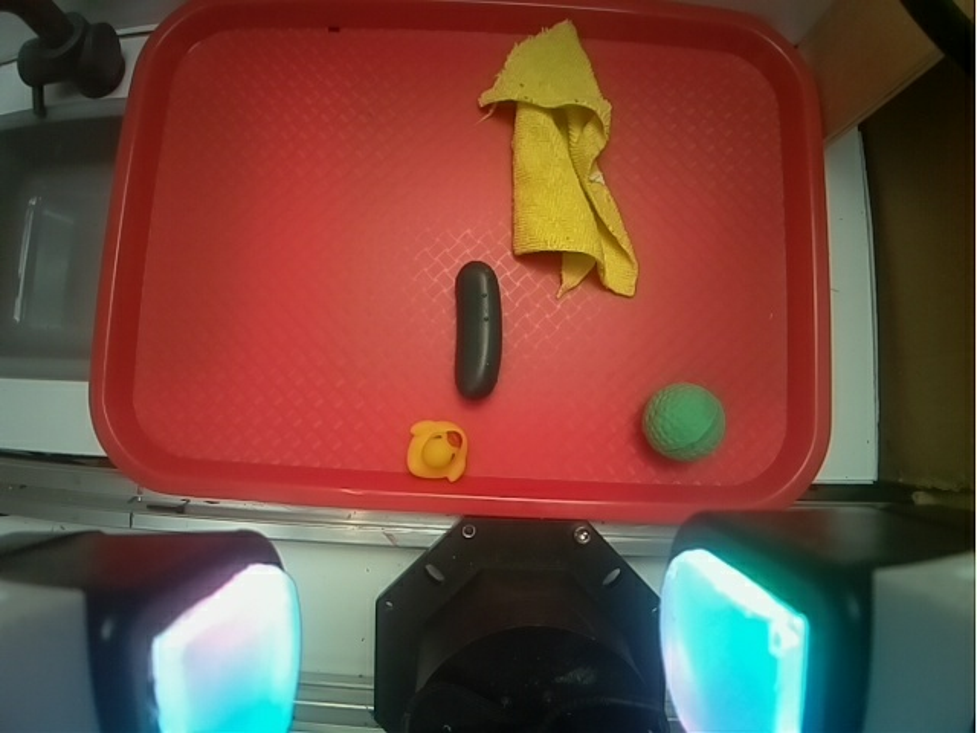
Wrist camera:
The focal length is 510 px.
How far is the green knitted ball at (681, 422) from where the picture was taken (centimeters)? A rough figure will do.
approximately 25 centimeters
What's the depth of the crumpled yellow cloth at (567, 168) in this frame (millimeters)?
approximately 270 millimeters
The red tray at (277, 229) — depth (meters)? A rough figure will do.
approximately 0.29 meters
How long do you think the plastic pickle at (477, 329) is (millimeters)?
approximately 74 millimeters
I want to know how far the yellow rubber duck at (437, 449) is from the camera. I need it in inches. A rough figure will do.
approximately 10 inches
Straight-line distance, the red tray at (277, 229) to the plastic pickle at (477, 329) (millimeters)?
approximately 133 millimeters
